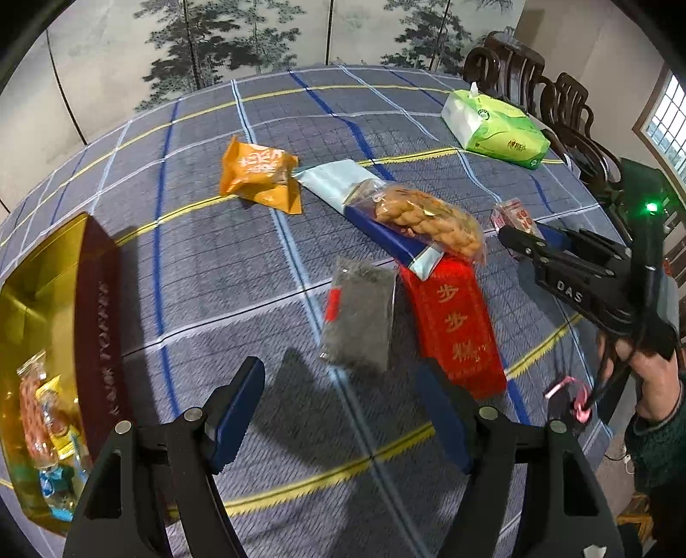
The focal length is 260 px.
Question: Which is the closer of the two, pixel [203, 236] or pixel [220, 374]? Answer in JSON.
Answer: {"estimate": "pixel [220, 374]"}

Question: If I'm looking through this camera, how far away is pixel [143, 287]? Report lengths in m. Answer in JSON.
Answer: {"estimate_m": 0.157}

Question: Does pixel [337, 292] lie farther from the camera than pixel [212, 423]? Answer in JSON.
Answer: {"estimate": true}

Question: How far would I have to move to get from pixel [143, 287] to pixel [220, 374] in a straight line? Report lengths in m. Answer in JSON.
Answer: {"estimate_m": 0.094}

